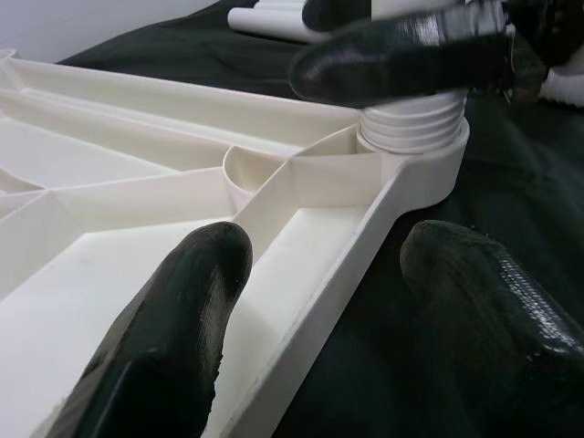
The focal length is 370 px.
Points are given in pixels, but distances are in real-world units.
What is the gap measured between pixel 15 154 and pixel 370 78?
0.263 meters

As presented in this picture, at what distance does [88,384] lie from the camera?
2.18 inches

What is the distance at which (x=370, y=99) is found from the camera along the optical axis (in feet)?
0.408

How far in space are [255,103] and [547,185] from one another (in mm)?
153

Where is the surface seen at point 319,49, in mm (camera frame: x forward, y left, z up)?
(120, -8, 54)

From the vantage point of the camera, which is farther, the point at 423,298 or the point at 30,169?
the point at 30,169

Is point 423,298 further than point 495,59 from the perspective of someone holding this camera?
No

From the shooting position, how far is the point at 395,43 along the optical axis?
0.112m

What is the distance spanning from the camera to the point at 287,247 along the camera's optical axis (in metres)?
0.162

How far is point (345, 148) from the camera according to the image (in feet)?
0.592

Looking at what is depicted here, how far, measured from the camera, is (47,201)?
7.31 inches

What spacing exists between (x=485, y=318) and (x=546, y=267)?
10.2 cm

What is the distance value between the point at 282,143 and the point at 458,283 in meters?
0.148

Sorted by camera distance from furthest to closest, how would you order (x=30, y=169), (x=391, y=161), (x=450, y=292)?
(x=30, y=169) → (x=391, y=161) → (x=450, y=292)

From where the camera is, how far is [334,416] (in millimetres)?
115

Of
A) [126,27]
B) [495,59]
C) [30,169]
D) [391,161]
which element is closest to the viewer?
[495,59]

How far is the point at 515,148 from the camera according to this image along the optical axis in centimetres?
20.4

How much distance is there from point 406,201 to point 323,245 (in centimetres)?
4.9

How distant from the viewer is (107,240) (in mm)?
183

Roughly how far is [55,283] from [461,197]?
0.640 feet

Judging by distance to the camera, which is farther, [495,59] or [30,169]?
[30,169]

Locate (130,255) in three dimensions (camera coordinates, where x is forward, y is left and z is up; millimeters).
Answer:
(171, 77, -17)

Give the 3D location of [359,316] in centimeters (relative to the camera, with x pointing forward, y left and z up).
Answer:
(14.3, -2.4, -3.8)
